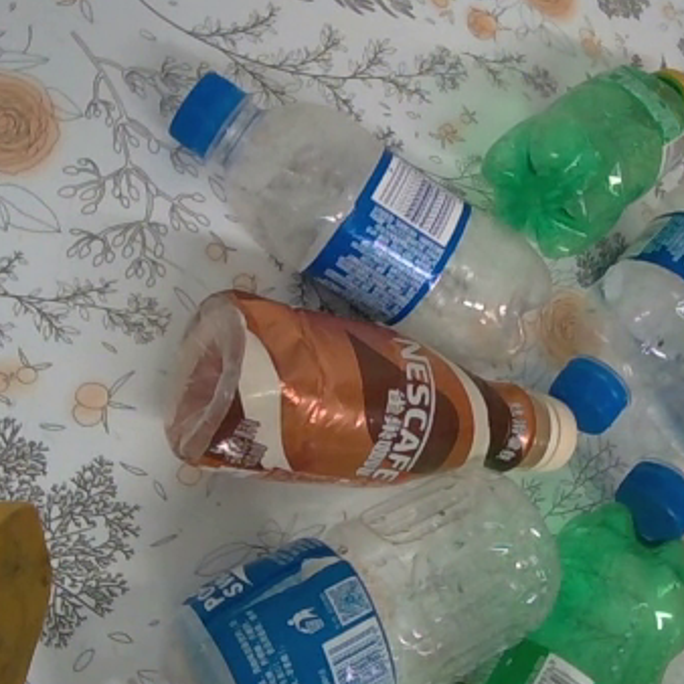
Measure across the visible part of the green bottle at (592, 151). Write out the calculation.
Actual span ≈ 5.8 cm
Opposite edges: (547, 108), (640, 197)
Span in the image = √((640 − 547)² + (197 − 108)²) = 129 px
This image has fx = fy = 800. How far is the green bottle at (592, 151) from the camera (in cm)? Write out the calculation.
Depth = focal length × actual span / span in the image = 800 × 5.8 / 129 = 36.0 cm
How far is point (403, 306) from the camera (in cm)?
29.9
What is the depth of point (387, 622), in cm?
24.0
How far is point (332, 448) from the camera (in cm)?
25.5
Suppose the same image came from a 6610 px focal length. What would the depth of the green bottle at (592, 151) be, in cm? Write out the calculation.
Depth = focal length × actual span / span in the image = 6610 × 5.8 / 129 = 297.2 cm
